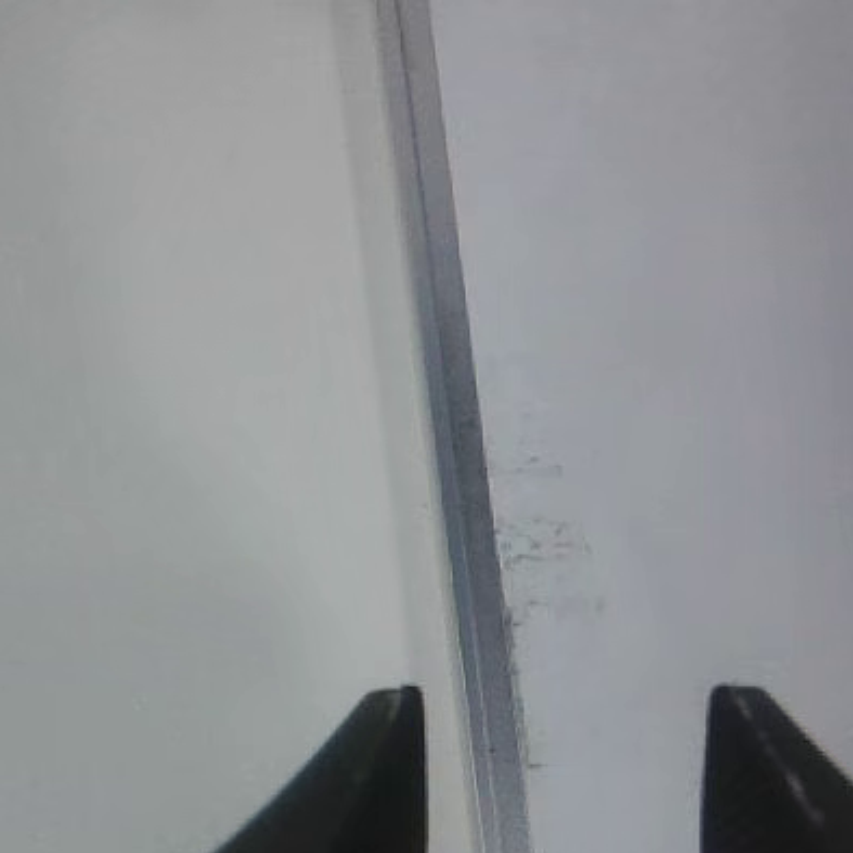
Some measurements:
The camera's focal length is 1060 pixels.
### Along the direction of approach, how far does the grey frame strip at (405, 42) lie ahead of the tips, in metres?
The grey frame strip at (405, 42): 0.295 m.

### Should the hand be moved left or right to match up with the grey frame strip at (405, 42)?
left

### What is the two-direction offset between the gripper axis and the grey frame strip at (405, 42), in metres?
The gripper should go 0.053 m to the left and 0.085 m up.

